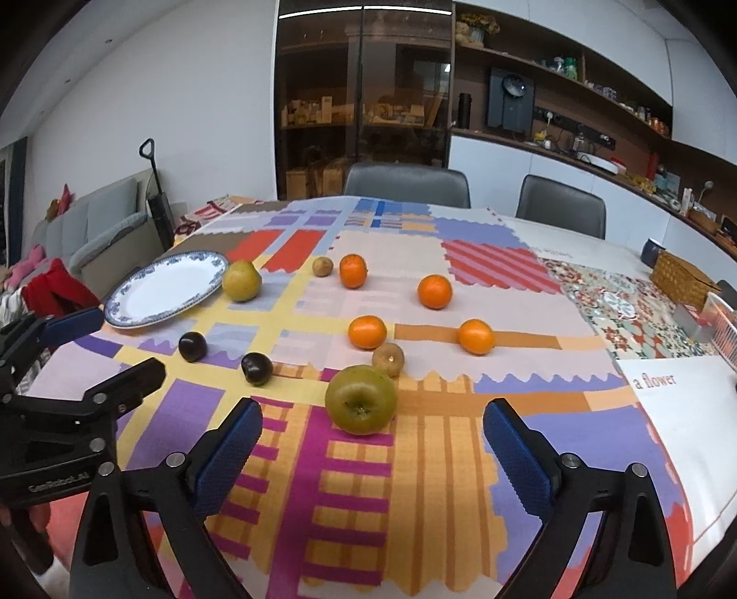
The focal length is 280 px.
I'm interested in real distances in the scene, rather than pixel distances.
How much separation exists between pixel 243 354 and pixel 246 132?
173.2cm

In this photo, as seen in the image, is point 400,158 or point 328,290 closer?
point 328,290

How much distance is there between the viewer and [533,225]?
665 mm

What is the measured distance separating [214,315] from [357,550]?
281 millimetres

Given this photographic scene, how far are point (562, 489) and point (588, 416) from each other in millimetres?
205

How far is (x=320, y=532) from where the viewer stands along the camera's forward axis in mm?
131

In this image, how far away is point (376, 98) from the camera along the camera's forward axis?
3.478ft

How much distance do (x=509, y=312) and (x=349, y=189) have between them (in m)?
0.61

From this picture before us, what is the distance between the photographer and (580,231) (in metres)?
0.77

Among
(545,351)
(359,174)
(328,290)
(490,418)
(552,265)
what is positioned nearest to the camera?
(490,418)

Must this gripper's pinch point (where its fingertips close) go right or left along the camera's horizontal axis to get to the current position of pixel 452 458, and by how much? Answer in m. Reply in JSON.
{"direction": "right", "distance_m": 0.054}

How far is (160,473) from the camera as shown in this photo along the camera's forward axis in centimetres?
5.4

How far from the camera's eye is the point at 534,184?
0.79m

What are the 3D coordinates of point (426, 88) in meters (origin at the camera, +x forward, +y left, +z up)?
(1.012, -0.254, 1.095)

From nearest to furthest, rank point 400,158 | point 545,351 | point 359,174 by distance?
point 545,351 < point 359,174 < point 400,158

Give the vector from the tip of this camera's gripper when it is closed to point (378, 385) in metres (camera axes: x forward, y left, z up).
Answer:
(0.045, -0.002, -0.006)

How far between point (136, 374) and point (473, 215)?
0.74 metres

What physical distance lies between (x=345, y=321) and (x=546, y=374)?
21.3 centimetres

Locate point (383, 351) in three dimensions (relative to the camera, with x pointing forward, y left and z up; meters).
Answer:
(0.228, -0.009, -0.027)

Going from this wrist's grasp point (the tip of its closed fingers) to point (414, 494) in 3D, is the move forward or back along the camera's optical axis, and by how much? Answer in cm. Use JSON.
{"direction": "forward", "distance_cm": 2.5}

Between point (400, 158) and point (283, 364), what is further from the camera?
point (400, 158)

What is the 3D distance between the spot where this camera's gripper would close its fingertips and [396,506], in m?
0.08

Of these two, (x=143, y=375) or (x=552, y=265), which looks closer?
(x=143, y=375)

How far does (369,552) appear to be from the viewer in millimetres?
123

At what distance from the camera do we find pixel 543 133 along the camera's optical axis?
3.804ft

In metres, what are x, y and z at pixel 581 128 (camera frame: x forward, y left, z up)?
(1.078, -1.262, 1.147)

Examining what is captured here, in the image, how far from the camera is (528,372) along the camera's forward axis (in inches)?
9.46
